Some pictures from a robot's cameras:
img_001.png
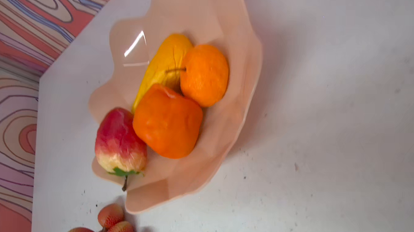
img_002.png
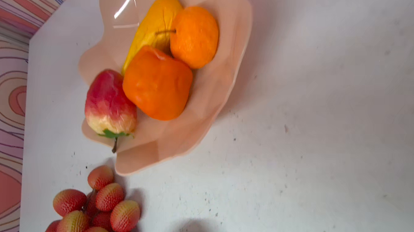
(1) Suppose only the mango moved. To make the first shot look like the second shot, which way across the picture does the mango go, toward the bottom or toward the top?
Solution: Toward the top
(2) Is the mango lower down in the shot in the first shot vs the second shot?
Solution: Yes
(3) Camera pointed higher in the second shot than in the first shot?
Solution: No
